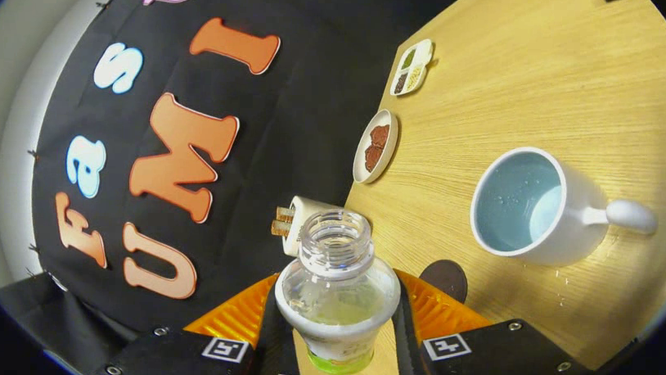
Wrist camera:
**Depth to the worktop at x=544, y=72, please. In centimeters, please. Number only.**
24.0

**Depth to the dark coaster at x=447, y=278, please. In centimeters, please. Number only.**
31.6

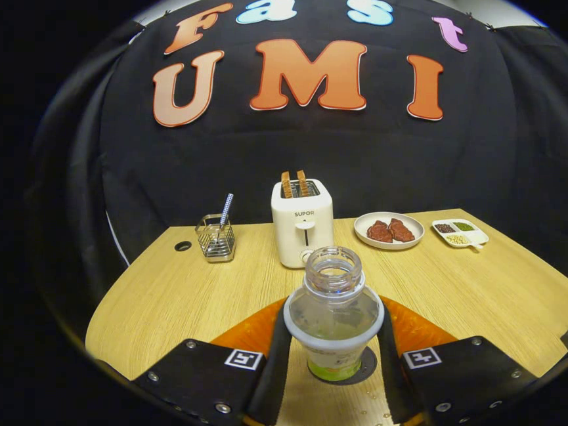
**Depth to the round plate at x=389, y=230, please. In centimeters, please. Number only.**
52.4

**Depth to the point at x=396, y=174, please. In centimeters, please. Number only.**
67.0

